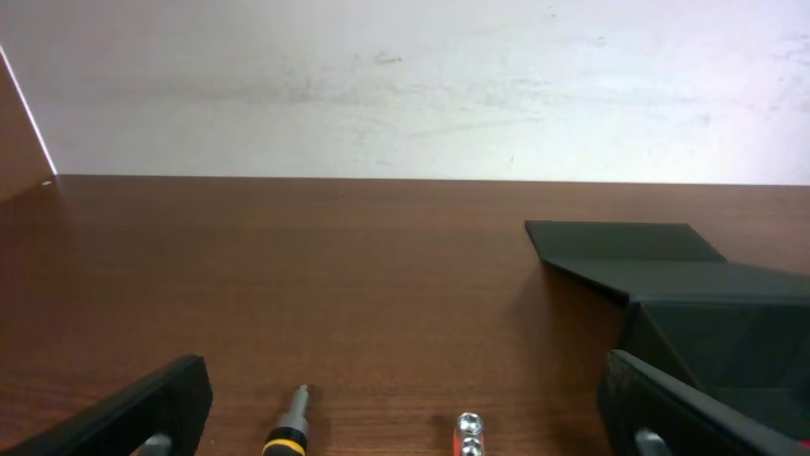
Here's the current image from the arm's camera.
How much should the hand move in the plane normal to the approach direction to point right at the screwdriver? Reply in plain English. To line the gripper up with the screwdriver, it should move 0.069 m to the left and 0.143 m down.
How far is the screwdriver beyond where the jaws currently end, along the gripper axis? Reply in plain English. Along where the gripper points, the separation between its tips and the screwdriver is 0.100 m.
